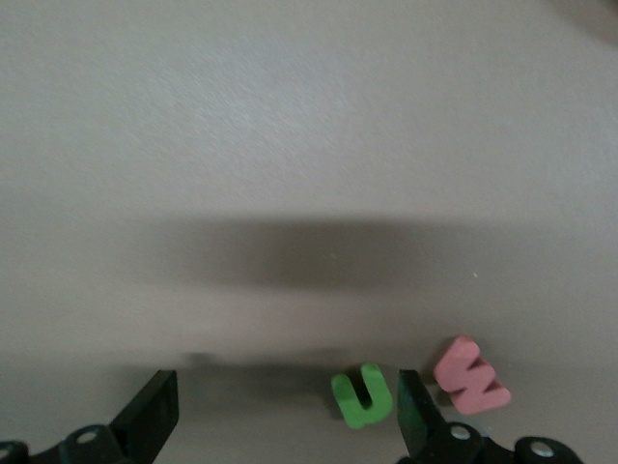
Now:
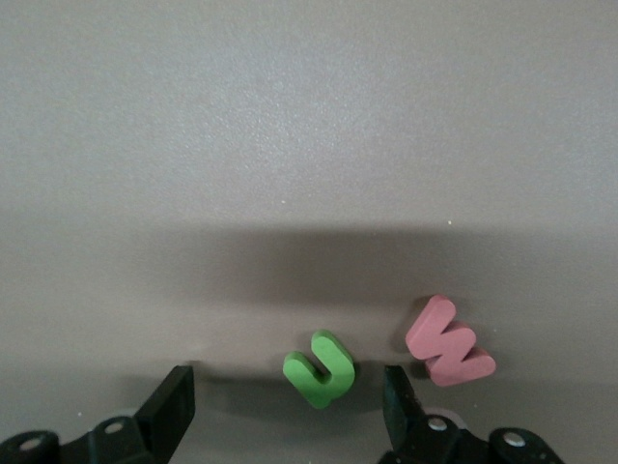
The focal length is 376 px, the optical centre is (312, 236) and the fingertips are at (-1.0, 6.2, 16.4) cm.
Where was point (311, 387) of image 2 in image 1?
[352, 409]
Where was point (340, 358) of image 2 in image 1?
[384, 390]
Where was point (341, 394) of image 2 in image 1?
[377, 420]
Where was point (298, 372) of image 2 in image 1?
[344, 394]
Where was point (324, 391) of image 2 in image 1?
[363, 415]
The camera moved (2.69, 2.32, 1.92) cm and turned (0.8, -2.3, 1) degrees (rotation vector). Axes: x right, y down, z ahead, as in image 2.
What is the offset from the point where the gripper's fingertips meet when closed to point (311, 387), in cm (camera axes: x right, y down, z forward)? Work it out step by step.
In image 1: (352, 409)
Lens distortion: small
With the camera's turn undone = (352, 409) rotated by (-0.8, 2.3, -1) degrees = (371, 415)
Disparity in x = 371 − 311 = 60 px
Pixels from centre = 371 − 312 = 59 px
Depth = (focal length × move right − pixels from centre × move ahead) ÷ disparity = (376 × 2.69 − 59 × 1.92) ÷ 60 = (1011.44 − 113.28) ÷ 60 = 898.16 ÷ 60 = 15.0 cm
Right of the camera = (x − centre x) × depth ÷ focal length = (311 − 312) × 15.0 ÷ 376 = 0.0 cm
Down from the camera = (y − centre y) × depth ÷ focal length = (387 − 236) × 15.0 ÷ 376 = 6.0 cm
Offset = (right, down, depth) − fingertips = (0.0, 6.0, 15.0) − (-1.0, 6.2, 16.4) = (1.0, -0.2, -1.4) cm
Between the fingers? yes
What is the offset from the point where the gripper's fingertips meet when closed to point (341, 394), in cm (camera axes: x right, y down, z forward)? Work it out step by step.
In image 1: (377, 420)
Lens distortion: small
With the camera's turn undone = (377, 420) rotated by (-0.8, 2.3, -1) degrees = (396, 427)
Disparity in x = 396 − 341 = 55 px
Pixels from centre = 396 − 312 = 84 px
Depth = (focal length × move right − pixels from centre × move ahead) ÷ disparity = (376 × 2.69 − 84 × 1.92) ÷ 55 = (1011.44 − 161.28) ÷ 55 = 850.16 ÷ 55 = 15.5 cm
Right of the camera = (x − centre x) × depth ÷ focal length = (341 − 312) × 15.5 ÷ 376 = 1.2 cm
Down from the camera = (y − centre y) × depth ÷ focal length = (394 − 236) × 15.5 ÷ 376 = 6.5 cm
Offset = (right, down, depth) − fingertips = (1.2, 6.5, 15.5) − (-1.0, 6.2, 16.4) = (2.2, 0.3, -0.9) cm
Between the fingers? maybe
